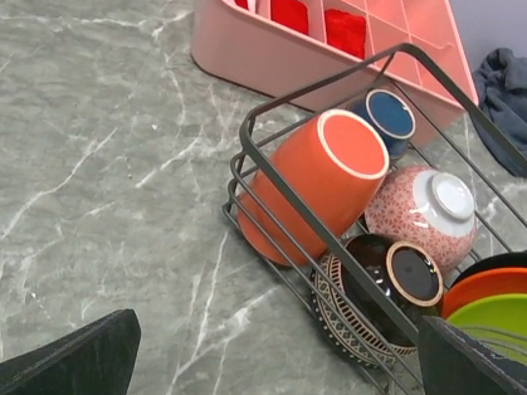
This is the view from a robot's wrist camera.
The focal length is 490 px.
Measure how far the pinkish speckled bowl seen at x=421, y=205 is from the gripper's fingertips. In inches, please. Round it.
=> approx. 12 in
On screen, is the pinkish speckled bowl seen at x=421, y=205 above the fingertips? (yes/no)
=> yes
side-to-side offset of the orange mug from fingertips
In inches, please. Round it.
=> right: 1 in
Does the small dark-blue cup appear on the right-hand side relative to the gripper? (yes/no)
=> yes
